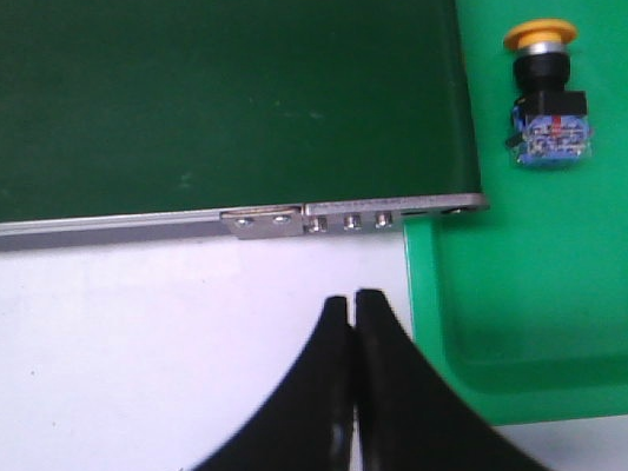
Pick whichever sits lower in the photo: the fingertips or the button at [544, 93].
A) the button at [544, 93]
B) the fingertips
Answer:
B)
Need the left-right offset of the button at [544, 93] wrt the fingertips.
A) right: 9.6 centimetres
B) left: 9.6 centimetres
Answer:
A)
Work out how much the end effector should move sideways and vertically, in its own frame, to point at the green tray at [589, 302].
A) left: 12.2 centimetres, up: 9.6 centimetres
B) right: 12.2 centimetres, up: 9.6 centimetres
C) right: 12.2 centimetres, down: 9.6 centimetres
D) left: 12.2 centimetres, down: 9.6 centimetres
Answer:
C)
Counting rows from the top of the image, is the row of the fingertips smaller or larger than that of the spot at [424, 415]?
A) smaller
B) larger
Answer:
A)
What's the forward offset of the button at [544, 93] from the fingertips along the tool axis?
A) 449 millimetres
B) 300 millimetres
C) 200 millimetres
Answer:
C)
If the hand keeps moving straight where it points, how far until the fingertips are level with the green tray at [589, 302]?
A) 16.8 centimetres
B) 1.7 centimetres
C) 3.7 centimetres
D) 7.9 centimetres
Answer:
A)
